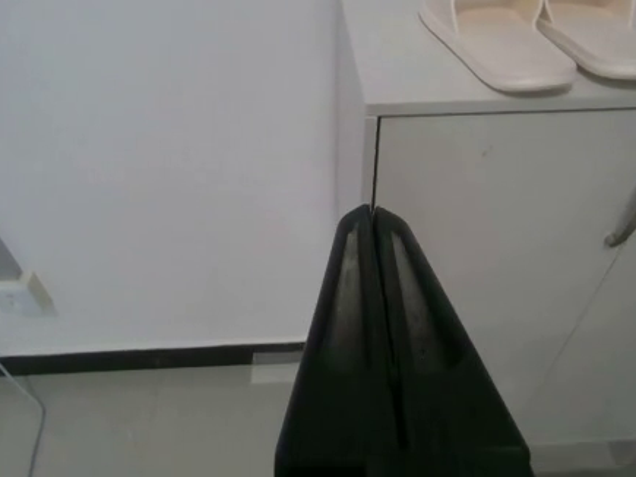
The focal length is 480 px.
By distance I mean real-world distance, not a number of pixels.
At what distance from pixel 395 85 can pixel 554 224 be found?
0.20m

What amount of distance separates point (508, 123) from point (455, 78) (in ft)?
0.17

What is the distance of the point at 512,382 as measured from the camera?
24.69 inches

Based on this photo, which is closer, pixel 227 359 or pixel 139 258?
pixel 139 258

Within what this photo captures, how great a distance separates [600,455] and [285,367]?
648 millimetres

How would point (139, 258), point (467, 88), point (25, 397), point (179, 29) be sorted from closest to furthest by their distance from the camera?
1. point (467, 88)
2. point (179, 29)
3. point (139, 258)
4. point (25, 397)

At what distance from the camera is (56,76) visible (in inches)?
24.14

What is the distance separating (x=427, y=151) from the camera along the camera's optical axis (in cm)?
36.6

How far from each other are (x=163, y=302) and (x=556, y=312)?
681 millimetres

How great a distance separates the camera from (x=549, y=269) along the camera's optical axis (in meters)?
0.48

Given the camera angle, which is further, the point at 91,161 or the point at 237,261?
the point at 237,261

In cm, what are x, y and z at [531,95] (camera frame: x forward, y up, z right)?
(34.5, 10.4, 15.6)

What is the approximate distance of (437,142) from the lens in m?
0.36

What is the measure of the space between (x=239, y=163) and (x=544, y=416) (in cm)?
59.7

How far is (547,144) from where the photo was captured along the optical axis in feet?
1.22

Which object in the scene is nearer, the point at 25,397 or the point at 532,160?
the point at 532,160

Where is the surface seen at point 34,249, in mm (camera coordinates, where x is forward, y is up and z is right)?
(802, -19, -470)

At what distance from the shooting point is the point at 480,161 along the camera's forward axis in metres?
0.38

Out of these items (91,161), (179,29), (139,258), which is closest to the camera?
(179,29)

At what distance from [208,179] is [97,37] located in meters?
0.23

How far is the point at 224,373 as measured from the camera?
40.87 inches

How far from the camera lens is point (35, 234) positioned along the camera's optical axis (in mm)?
783

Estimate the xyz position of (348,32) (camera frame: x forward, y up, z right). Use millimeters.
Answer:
(441, 189, 28)
